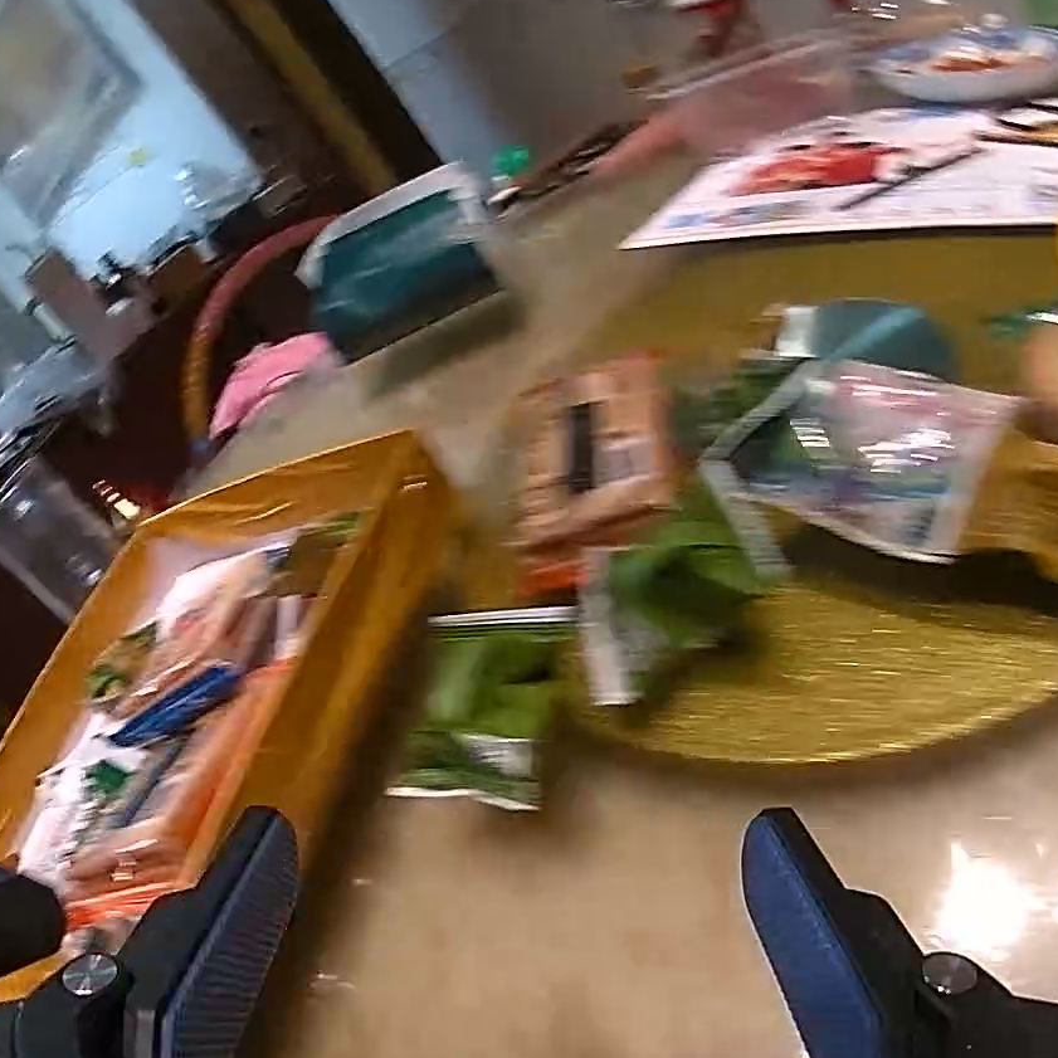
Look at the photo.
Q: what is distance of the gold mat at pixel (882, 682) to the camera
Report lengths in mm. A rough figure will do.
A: 191 mm
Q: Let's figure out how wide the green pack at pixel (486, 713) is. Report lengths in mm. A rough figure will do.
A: 38 mm
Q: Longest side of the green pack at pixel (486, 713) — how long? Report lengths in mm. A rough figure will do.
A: 55 mm
